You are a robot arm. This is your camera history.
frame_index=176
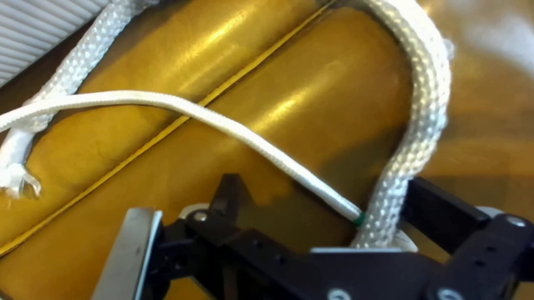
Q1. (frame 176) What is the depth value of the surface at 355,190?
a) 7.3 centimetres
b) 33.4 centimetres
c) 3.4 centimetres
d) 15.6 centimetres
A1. d

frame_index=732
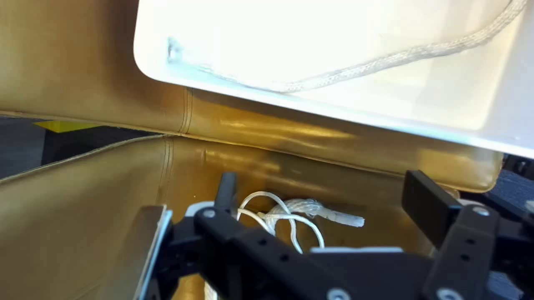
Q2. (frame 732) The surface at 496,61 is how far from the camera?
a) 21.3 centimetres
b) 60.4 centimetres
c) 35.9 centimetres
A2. c

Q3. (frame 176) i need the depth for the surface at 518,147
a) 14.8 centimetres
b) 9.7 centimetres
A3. a

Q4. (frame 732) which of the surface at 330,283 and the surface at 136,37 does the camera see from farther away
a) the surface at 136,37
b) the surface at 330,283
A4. a

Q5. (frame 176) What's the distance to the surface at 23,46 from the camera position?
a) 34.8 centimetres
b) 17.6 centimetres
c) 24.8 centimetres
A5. b

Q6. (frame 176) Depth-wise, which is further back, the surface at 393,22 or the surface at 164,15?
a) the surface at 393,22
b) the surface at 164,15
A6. b

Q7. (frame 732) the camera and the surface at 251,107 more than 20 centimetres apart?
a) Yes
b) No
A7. a

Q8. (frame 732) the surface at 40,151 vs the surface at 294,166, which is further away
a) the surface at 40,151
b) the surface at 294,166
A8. a

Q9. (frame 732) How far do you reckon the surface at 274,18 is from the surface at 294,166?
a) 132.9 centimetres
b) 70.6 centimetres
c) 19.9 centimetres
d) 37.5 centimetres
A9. c

